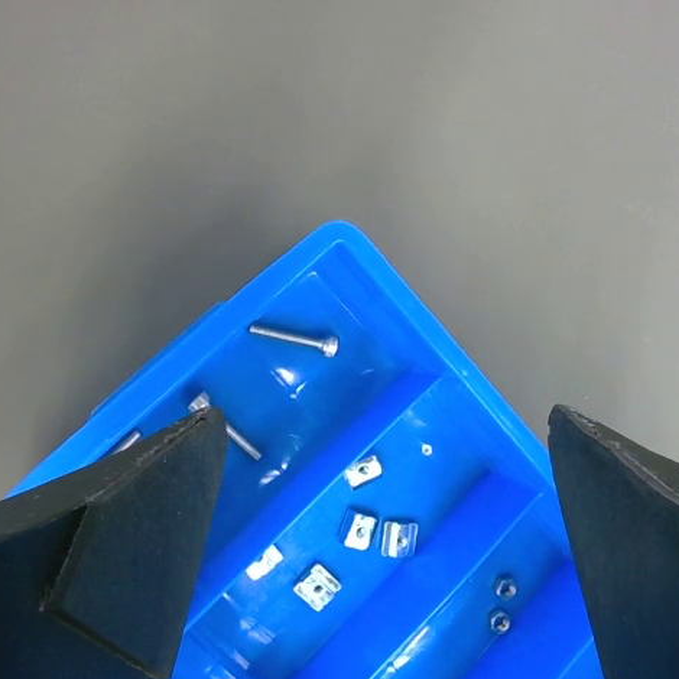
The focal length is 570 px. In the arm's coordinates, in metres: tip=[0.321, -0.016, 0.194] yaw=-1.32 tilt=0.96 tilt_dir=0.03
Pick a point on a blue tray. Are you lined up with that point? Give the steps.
Blue tray: pixel (400, 398)
Going straight down, the gripper lands at: (299, 398)
Error right in the picture ≈ 0.048 m
Error up in the picture ≈ 0.000 m
Picture right, in the arm's axes = (cos(yaw), sin(yaw)) = (cos(-1.32), sin(-1.32)) = (0.248, -0.969)
Picture up, in the arm's axes = (-sin(yaw), cos(yaw)) = (0.969, 0.248)
Move = error right · picture right + error up · picture up = 0.048 · (0.248, -0.969) + 0.000 · (0.969, 0.248) = (0.012, -0.047) m
Target = tip + move = (0.321, -0.016) + (0.012, -0.047) = (0.333, -0.063) m
Length of the move = √(0.012² + (-0.047)²) = 0.049 m
Lined up (within 0.02 m)? 0.049 ≥ 0.02, so no
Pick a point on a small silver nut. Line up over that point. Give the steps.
Small silver nut: pixel (500, 621)
Going straight down, the gripper lands at: (299, 398)
Error right in the picture ≈ 0.125 m
Error up in the picture ≈ -0.140 m
Picture right, in the arm's axes = (cos(yaw), sin(yaw)) = (cos(-1.32), sin(-1.32)) = (0.248, -0.969)
Picture up, in the arm's axes = (-sin(yaw), cos(yaw)) = (0.969, 0.248)
Move = error right · picture right + error up · picture up = 0.125 · (0.248, -0.969) + (-0.140) · (0.969, 0.248) = (-0.105, -0.156) m
Target = tip + move = (0.321, -0.016) + (-0.105, -0.156) = (0.216, -0.172) m
Length of the move = √((-0.105)² + (-0.156)²) = 0.188 m
Already lined up (within 0.02 m)? 0.188 ≥ 0.02, so no
